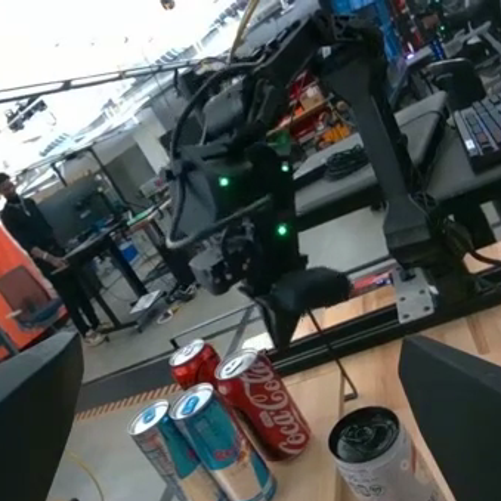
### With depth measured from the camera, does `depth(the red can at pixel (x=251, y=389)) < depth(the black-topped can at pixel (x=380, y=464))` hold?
No

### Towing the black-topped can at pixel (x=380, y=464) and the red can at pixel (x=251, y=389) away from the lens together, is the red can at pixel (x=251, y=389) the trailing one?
No

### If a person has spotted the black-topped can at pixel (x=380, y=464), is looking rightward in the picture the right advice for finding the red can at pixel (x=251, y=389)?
No

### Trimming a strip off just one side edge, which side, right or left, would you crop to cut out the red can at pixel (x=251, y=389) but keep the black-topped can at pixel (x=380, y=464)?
Left

